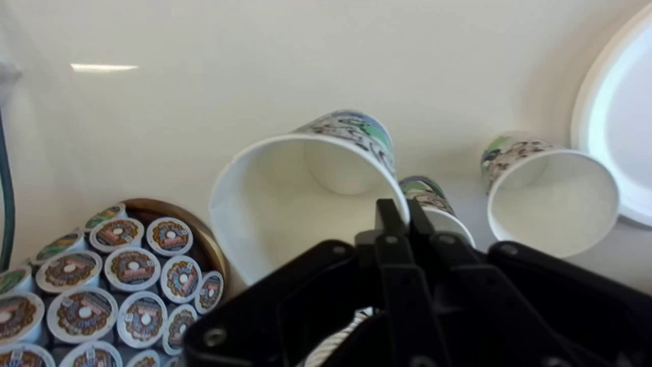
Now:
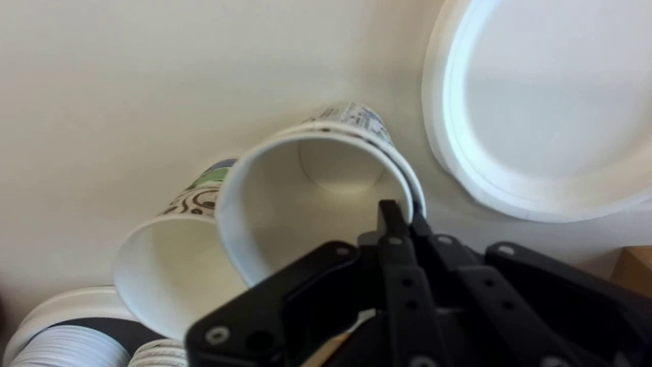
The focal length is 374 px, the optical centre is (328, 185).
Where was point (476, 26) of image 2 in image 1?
[615, 79]
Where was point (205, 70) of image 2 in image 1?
[403, 114]
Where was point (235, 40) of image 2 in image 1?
[427, 94]
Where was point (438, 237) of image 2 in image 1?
on the gripper
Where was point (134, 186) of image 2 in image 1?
hidden
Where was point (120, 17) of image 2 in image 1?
[352, 82]
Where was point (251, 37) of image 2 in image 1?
[439, 92]
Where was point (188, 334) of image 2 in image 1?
on the gripper
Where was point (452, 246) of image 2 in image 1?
on the gripper
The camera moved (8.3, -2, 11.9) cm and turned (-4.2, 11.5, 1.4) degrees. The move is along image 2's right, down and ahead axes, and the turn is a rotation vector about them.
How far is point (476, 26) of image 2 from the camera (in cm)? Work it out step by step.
In image 1: (615, 79)
Lens distortion: small
Corrected for the turn = (615, 79) rotated by (4.2, -11.5, -1.4) degrees = (513, 58)
Disparity in x = 513 - 476 = 37 px
Pixels from centre = 513 - 328 = 185 px
Depth = (focal length * move right - pixels from centre * move ahead) / disparity = (374 * 8.3 - 185 * 11.9) / 37 = (3104.2 - 2201.5) / 37 = 902.7 / 37 = 24.4 cm
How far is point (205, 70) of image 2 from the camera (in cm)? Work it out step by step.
In image 1: (403, 114)
Lens distortion: small
Corrected for the turn = (403, 114) rotated by (4.2, -11.5, -1.4) degrees = (325, 86)
Disparity in x = 325 - 205 = 120 px
Pixels from centre = 325 - 328 = -3 px
Depth = (focal length * move right - pixels from centre * move ahead) / disparity = (374 * 8.3 - (-3) * 11.9) / 120 = (3104.2 - (-35.7)) / 120 = 3139.9 / 120 = 26.2 cm
